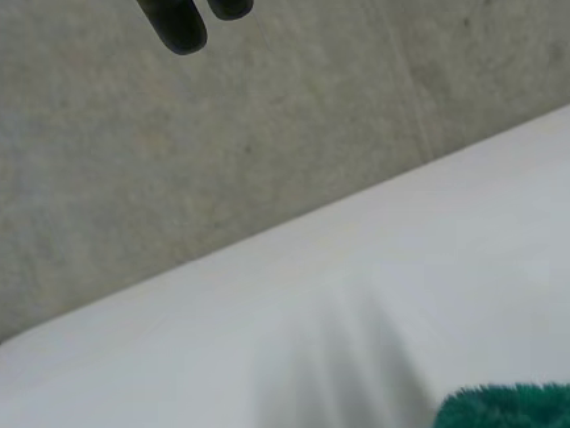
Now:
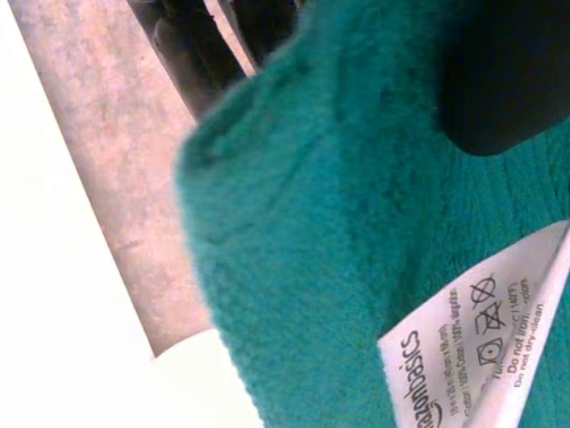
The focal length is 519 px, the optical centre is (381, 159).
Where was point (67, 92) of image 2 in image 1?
out of view
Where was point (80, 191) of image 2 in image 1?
out of view
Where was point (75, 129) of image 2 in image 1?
out of view
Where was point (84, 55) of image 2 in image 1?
out of view
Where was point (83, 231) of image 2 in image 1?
out of view
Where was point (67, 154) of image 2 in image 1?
out of view
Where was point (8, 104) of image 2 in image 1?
out of view
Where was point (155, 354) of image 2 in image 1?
out of view
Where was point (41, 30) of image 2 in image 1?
out of view
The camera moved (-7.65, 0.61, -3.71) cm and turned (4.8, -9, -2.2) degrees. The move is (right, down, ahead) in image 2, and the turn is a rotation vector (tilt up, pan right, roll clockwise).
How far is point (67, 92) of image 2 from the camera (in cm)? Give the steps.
Same point in image 1: out of view, so can't triangulate
Estimated depth: about 61.4 cm
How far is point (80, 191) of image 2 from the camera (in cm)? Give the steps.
Same point in image 1: out of view, so can't triangulate
Estimated depth: about 61.2 cm
